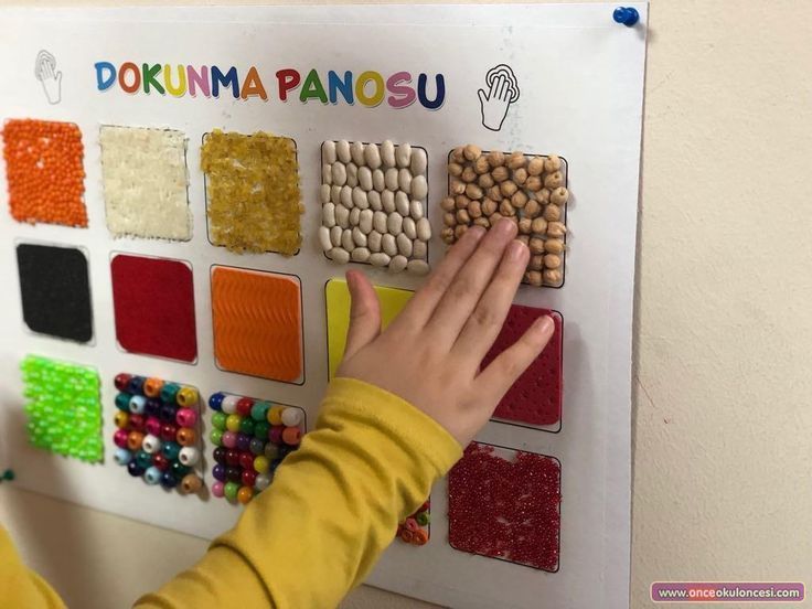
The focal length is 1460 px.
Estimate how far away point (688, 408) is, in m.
0.650
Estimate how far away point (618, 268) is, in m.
0.643
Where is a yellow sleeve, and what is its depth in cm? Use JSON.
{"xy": [322, 509], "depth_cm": 60.3}
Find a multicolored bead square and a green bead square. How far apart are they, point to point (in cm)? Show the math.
Multicolored bead square: pixel (158, 431), depth ≈ 78.0 cm
Green bead square: pixel (63, 407), depth ≈ 81.2 cm
Offset in the image plane ≈ 5.9 cm
Depth offset = 81.2 − 78.0 = 3.2 cm
Distance = √(offset in the image plane² + depth offset²) = √(5.9² + 3.2²) = 6.7 cm
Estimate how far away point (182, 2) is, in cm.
71.6
